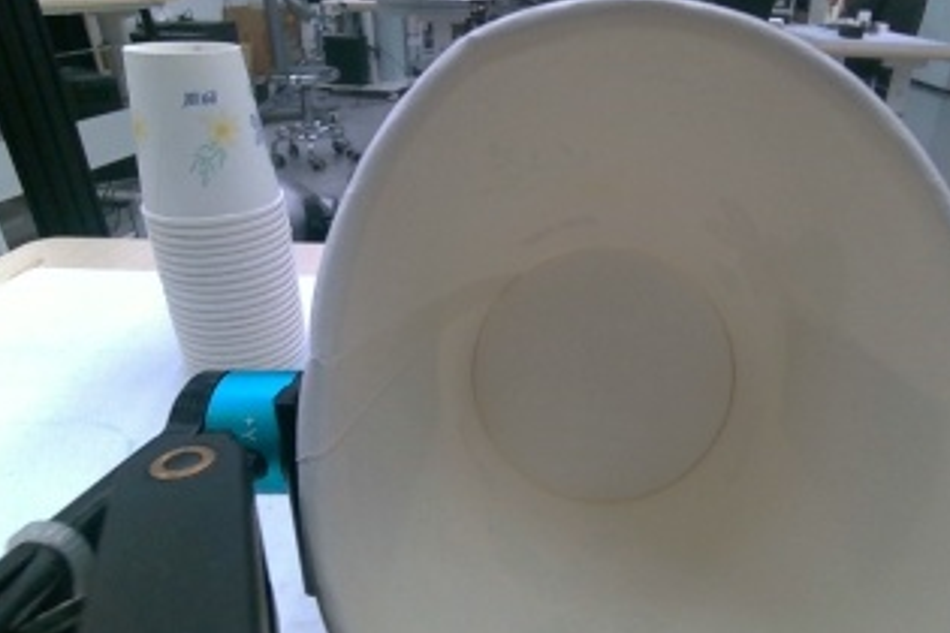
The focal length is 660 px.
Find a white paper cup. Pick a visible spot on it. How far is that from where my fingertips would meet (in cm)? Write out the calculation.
Where the fingertips would meet: at (604, 372), depth ≈ 11.4 cm
White paper cup: at (203, 164), depth ≈ 32.5 cm
Forward = object depth − fingertip depth = 32.5 − 11.4 = 21.1 cm
Right of the fingertips ≈ -18.2 cm
Down from the fingertips ≈ -9.0 cm
Distance = √(forward² + right² + down²) = √(21.1² + (-18.2)² + (-9.0)²) = 29.3 cm
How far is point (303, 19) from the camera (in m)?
3.616
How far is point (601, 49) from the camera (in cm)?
8.0
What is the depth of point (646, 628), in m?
0.092
